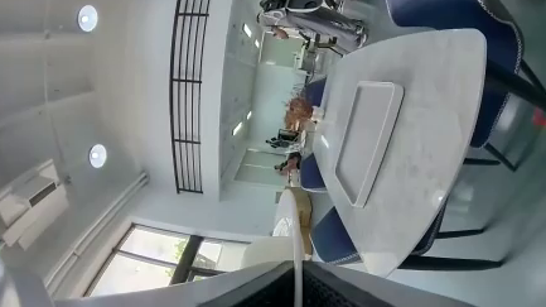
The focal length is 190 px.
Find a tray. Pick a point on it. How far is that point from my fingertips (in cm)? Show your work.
Where the fingertips would meet: at (286, 257), depth ≈ 10.7 cm
Tray: at (376, 100), depth ≈ 55.5 cm
Ahead = object depth - fingertip depth = 55.5 - 10.7 = 44.8 cm
Right of the fingertips ≈ 25.0 cm
Down from the fingertips ≈ -26.2 cm
Straight-line distance = √(ahead² + right² + down²) = √(44.8² + 25.0² + (-26.2)²) = 57.6 cm
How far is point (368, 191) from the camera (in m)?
0.550
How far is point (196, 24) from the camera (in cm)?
326.4
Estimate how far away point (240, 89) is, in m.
5.140
